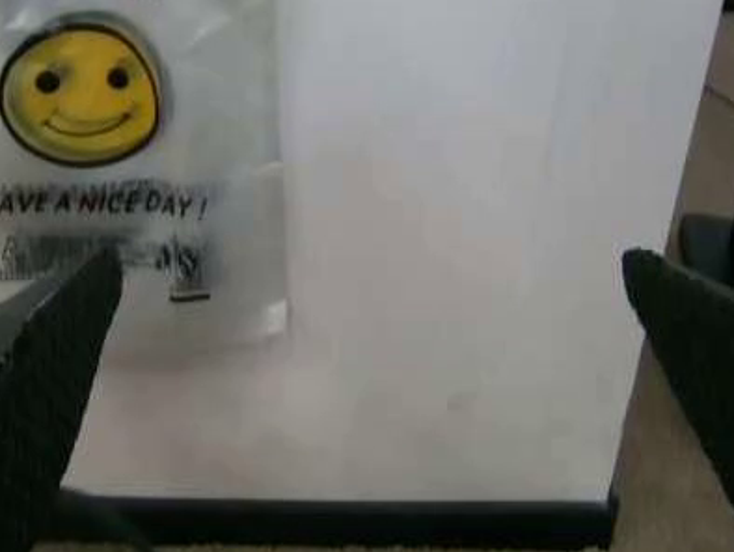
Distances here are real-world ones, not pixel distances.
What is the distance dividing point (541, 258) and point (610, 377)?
13.0cm

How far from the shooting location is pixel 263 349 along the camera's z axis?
57.8 cm

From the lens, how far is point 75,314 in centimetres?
9.7

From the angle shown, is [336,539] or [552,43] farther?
[336,539]

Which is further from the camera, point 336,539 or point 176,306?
point 336,539

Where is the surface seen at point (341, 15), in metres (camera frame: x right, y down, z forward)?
(-0.021, -0.154, 0.472)

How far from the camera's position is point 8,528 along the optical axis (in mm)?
76

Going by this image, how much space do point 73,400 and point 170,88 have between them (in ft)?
1.322

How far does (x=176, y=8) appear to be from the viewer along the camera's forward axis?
44.1cm

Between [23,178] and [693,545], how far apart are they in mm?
754

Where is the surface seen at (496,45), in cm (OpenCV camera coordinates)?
(10.1, -13.8, 48.9)

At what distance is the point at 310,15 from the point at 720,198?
43.55 inches

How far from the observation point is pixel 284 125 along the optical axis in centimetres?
50.1

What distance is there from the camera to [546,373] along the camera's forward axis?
24.05 inches

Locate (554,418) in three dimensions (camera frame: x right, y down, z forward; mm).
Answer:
(186, 108, 633)

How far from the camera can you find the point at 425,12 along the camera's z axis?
476mm

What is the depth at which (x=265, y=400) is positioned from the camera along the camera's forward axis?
604mm

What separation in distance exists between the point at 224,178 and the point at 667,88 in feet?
1.208

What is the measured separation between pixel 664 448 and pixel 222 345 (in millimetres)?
585

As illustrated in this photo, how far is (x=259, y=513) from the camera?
2.177ft
